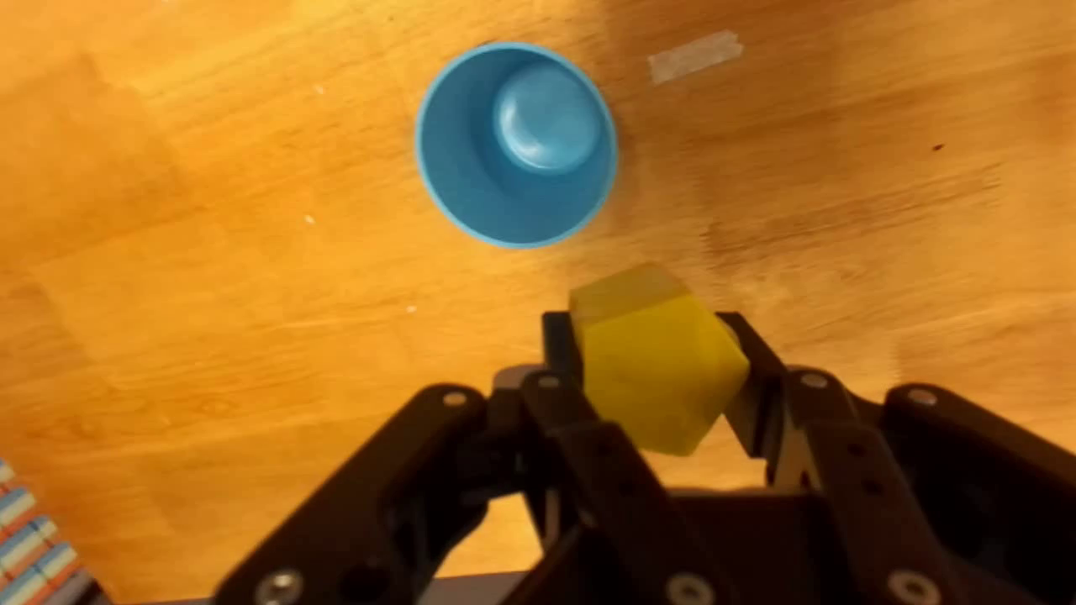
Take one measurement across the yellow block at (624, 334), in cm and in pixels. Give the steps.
True size ≈ 5.1 cm
Edges: (573, 290), (719, 415)
Apparent size = √((719 - 573)² + (415 - 290)²) = 192 px
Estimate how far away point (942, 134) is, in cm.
28.9
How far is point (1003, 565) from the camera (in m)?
0.102
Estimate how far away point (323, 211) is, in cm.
36.5
